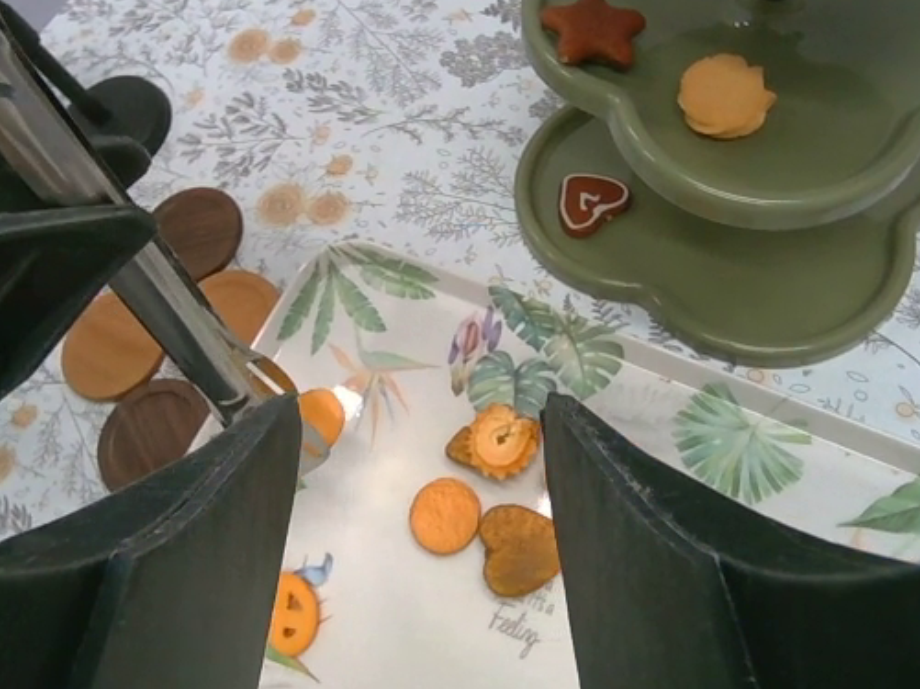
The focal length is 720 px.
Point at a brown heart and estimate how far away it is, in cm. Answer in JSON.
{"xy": [522, 559], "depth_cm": 39.5}
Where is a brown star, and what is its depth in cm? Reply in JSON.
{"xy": [595, 30], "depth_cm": 35.2}
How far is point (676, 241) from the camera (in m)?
0.466
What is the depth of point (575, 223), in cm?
47.7
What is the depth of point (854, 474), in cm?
38.6
